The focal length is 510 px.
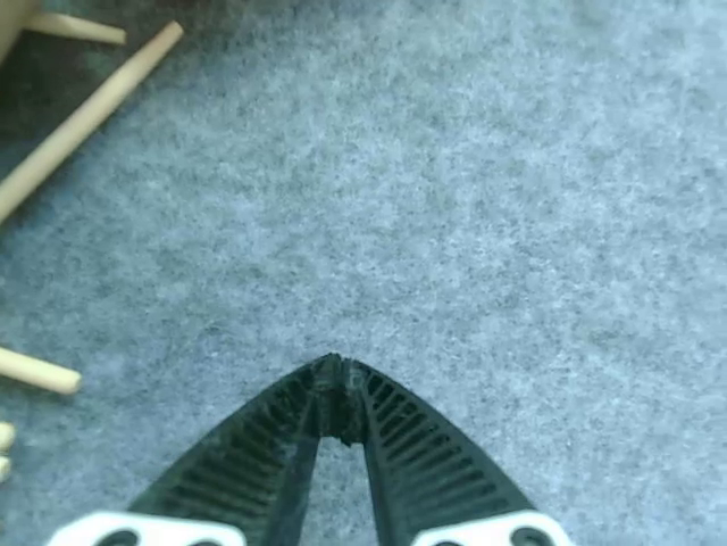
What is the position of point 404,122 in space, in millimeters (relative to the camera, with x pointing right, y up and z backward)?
(8, 43, -144)

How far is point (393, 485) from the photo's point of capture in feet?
0.279

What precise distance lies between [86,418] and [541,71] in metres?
0.154

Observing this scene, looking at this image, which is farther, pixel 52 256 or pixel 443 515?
pixel 52 256

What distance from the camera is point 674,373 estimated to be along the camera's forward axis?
0.144m

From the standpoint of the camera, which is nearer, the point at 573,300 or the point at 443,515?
the point at 443,515

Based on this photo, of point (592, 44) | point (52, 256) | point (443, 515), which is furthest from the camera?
point (592, 44)

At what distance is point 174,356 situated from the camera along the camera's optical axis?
13.1cm

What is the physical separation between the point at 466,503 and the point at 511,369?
63 mm

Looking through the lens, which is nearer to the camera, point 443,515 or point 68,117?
point 443,515

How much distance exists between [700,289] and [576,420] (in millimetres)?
53

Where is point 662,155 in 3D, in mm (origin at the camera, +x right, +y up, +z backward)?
(84, 35, -151)

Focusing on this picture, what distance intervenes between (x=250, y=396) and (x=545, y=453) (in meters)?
0.079

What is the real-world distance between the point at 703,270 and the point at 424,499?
0.116 meters

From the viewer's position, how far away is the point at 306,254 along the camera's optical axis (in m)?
0.137

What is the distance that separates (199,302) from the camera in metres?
0.133

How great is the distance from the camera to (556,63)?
0.497 feet

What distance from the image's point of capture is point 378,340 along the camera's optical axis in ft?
0.448

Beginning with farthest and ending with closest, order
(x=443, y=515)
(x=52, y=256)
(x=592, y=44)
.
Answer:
(x=592, y=44), (x=52, y=256), (x=443, y=515)

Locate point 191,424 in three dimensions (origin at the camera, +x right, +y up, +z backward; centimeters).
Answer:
(-4.6, -3.8, -12.9)

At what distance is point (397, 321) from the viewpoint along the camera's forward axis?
13.8cm

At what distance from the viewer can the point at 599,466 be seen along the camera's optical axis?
138mm

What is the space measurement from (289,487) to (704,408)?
0.120 metres
